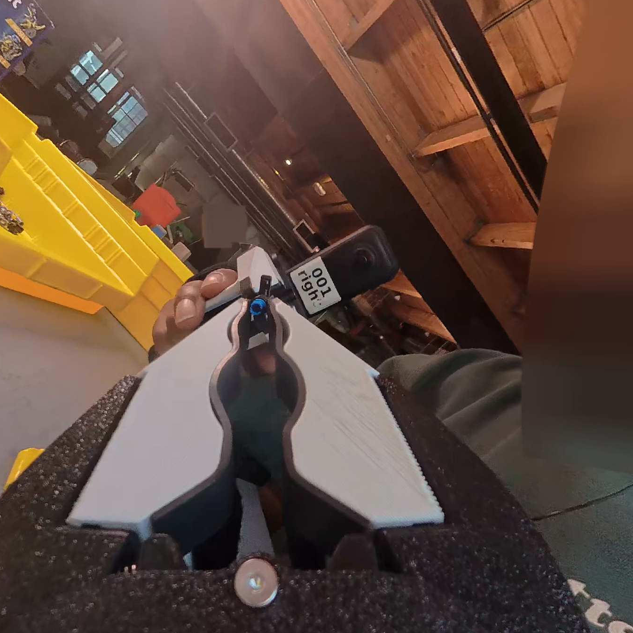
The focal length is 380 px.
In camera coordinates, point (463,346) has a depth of 524.1 centimeters.
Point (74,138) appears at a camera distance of 392.1 centimeters.
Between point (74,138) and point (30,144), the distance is 444.3 centimeters.
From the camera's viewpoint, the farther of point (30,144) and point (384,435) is point (30,144).
